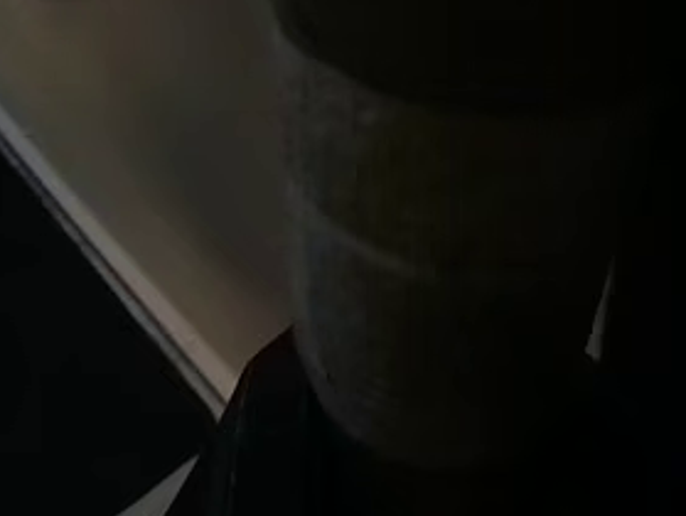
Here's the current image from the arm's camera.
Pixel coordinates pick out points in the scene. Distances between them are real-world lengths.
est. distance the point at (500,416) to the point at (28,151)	32 inches
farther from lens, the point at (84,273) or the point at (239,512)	the point at (84,273)
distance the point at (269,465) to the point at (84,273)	31 inches
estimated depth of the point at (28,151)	33 inches
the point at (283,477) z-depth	3 inches
